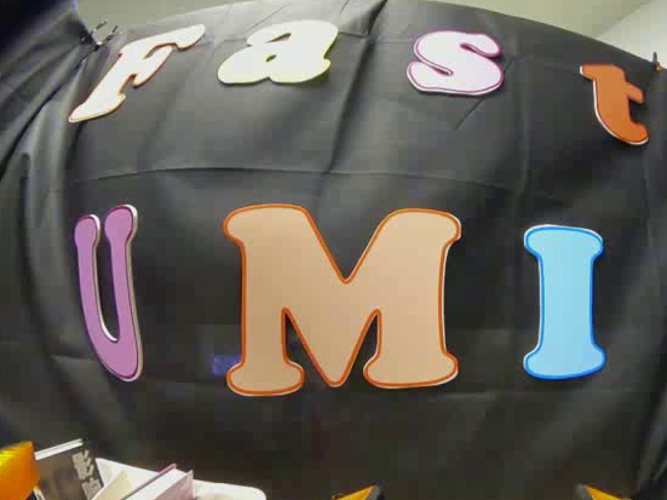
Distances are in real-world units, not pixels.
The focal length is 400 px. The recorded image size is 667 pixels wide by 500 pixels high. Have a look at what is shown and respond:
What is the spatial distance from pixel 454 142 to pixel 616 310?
1.537 feet

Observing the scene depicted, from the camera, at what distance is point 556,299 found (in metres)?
0.564

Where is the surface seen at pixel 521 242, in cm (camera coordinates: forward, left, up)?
(59.6, -31.1, 2.1)

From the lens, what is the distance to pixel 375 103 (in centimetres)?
66.1

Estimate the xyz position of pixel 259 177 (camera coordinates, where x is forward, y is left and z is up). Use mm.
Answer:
(617, 126, 134)

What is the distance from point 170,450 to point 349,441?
1.131ft

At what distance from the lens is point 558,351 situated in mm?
541

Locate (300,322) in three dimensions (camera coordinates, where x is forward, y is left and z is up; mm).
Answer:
(562, 51, -117)

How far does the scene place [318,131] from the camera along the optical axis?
0.639 metres

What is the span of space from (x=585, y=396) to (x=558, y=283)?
0.786 feet

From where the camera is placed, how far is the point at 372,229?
591 millimetres

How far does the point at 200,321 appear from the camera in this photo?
22.90 inches

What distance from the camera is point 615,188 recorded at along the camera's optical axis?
62.0 centimetres

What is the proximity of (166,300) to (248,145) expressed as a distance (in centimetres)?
30.1

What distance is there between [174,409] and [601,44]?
131.4 cm

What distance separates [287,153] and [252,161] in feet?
0.194

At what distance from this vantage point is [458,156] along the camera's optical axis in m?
0.631

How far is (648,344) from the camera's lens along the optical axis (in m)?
0.533
